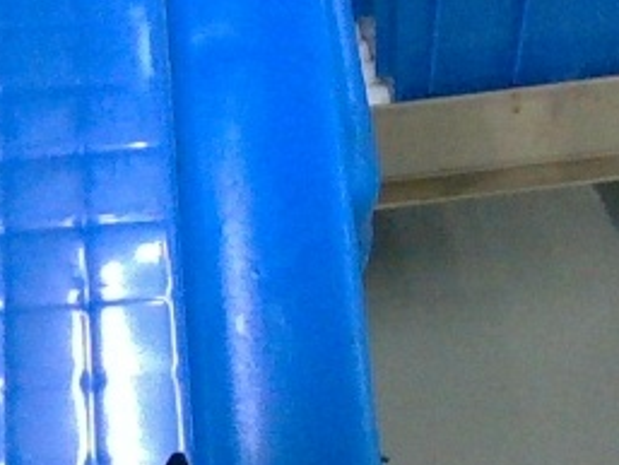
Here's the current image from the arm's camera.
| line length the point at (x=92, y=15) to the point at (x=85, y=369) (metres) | 0.105 |
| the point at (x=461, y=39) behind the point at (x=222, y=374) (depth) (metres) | 0.665 |
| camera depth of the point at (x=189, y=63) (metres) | 0.089 |
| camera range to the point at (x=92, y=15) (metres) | 0.272 |
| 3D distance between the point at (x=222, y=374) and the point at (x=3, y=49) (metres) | 0.208 |
